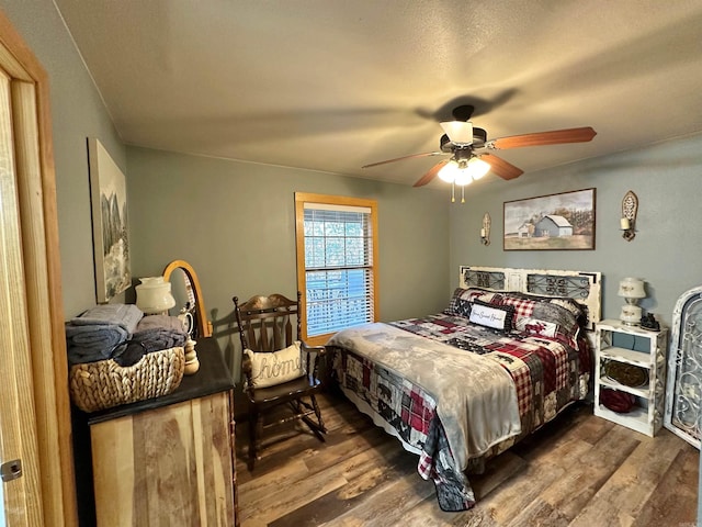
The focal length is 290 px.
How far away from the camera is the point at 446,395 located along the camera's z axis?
1.71 meters

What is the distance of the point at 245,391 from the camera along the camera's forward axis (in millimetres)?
2188

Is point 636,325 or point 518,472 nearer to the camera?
point 518,472

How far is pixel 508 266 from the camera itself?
339 cm

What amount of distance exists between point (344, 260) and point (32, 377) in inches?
105

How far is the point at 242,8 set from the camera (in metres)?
0.99

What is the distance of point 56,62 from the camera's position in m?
0.97

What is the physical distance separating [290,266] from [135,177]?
1434mm

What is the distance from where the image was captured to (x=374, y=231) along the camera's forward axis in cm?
338

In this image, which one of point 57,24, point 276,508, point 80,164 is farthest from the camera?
point 276,508

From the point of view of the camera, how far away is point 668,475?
1.80 metres

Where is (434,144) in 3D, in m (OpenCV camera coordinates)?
(0.66, -0.94, 2.27)

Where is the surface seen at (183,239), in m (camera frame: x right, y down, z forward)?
(-1.40, -0.20, 2.40)

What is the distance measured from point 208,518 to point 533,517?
1.65 metres

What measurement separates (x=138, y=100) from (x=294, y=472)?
7.99 ft

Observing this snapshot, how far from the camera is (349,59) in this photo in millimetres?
1269

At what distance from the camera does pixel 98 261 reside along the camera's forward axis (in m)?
1.32

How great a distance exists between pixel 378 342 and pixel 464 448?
1022 mm

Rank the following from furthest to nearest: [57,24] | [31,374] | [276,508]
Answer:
[276,508] > [57,24] > [31,374]

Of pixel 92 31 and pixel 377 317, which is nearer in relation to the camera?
pixel 92 31

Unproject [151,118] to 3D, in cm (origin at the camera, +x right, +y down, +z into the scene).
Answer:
(-123, -90, 177)

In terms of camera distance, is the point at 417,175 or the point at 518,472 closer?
the point at 518,472

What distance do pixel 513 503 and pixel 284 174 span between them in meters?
3.00
